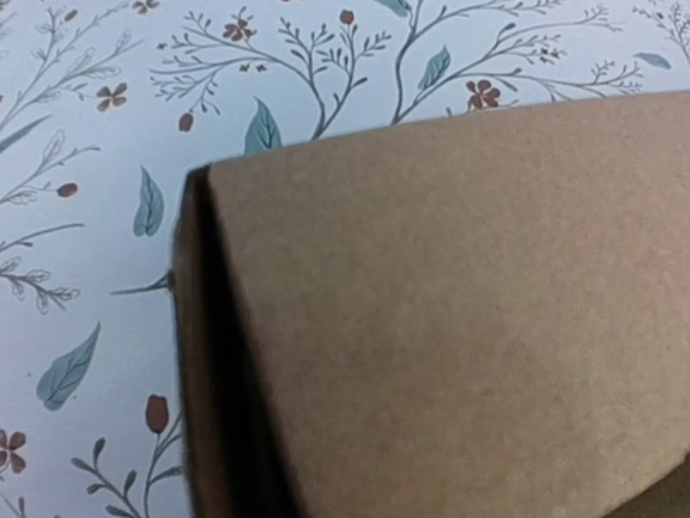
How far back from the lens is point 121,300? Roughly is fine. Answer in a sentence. Point 121,300 appears at a camera distance of 14 centimeters.
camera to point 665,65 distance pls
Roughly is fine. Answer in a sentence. Measured from the camera, point 665,65 is 20 centimeters away.
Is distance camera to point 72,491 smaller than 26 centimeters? Yes
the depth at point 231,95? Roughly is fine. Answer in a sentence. By my estimate, point 231,95 is 17 centimeters from the camera.
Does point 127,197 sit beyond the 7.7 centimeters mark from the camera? Yes
